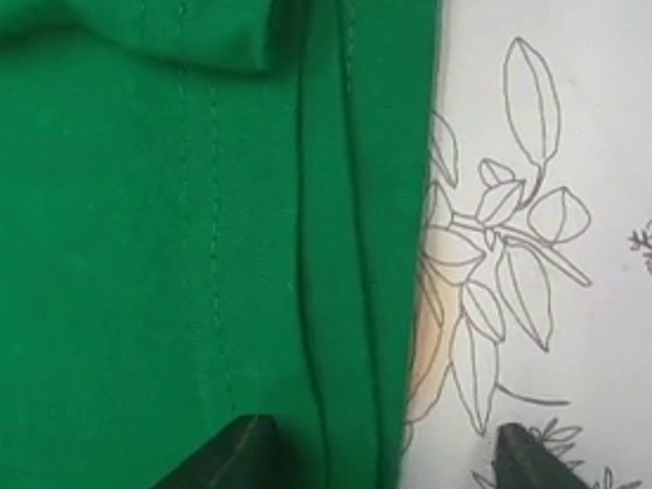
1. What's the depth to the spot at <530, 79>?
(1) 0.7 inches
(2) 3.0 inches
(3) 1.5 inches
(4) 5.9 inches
4
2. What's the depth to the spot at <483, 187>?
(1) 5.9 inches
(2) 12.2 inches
1
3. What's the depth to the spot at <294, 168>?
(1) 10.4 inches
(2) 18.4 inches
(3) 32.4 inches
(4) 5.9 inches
4
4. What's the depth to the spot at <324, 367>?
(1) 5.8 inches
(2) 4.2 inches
1
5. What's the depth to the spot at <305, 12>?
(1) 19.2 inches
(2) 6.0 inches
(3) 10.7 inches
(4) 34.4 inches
2
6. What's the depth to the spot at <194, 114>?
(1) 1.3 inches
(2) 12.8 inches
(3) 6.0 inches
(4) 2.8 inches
3
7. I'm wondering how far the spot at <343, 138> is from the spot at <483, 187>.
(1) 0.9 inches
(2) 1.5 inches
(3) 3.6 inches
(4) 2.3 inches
1
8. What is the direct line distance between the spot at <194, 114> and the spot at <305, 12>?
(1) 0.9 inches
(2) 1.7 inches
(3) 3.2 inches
1
